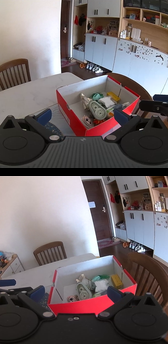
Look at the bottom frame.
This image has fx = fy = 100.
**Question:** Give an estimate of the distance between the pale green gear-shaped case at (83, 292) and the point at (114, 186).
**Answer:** It's about 3272 mm.

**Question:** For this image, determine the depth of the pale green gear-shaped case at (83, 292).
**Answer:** Looks like 334 mm.

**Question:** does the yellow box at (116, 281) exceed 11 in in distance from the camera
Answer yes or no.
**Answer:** yes

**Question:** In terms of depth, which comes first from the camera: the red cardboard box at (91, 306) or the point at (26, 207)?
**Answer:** The red cardboard box at (91, 306) is in front.

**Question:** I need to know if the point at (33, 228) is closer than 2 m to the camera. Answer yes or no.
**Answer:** yes

